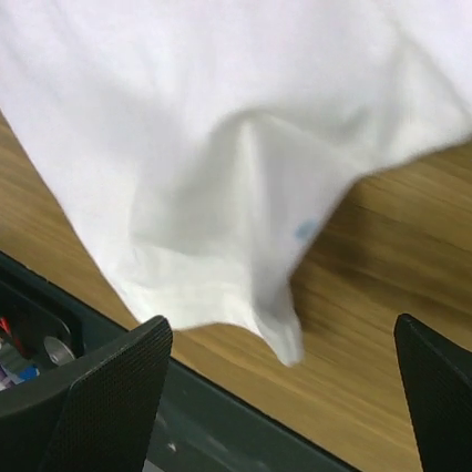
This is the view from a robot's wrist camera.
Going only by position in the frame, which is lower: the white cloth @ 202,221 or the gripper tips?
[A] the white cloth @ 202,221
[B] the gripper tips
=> B
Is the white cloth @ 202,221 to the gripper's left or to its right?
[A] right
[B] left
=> B
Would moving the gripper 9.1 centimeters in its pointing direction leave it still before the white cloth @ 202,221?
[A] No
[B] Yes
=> A
